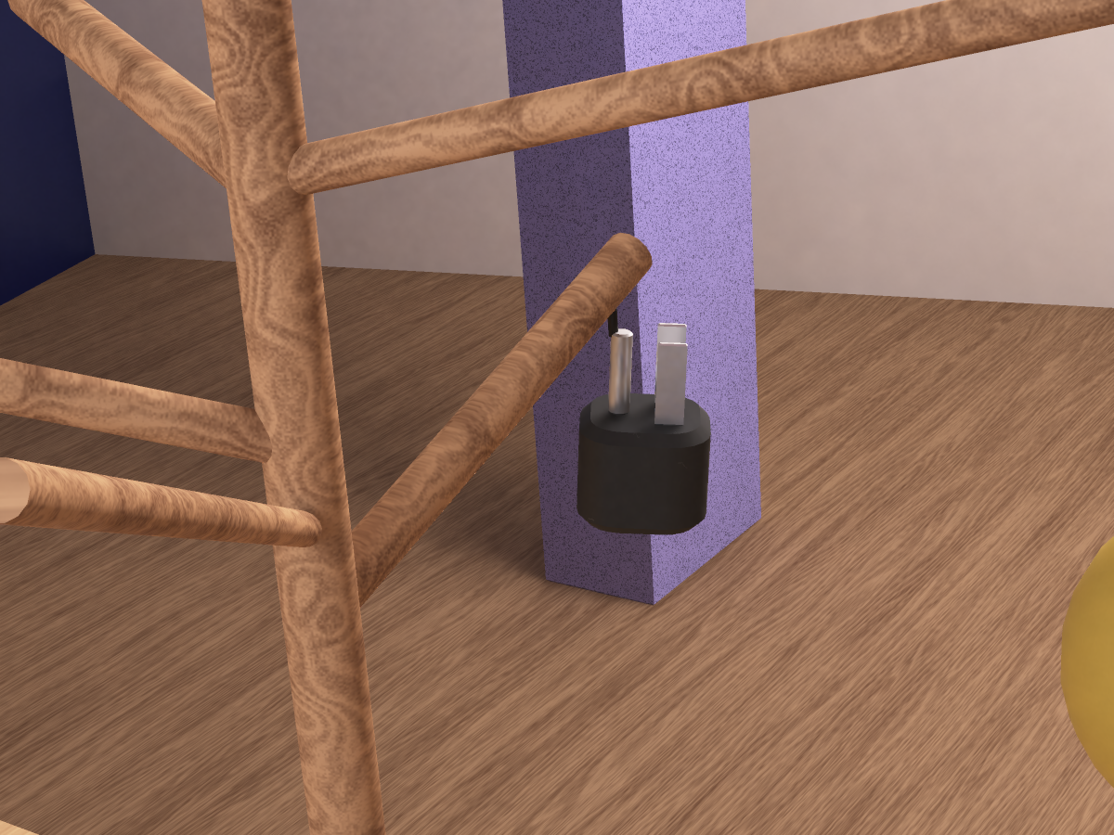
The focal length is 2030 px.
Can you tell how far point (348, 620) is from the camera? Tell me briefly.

1.2 feet.

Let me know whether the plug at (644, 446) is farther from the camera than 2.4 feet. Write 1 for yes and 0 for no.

0

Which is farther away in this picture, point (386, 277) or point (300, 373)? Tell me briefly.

Probably point (386, 277).

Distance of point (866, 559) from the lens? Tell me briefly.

Close to 9.0 feet.

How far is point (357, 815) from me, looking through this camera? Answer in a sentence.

I'd estimate 1.3 feet.

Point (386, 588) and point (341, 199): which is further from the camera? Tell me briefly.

Point (341, 199).

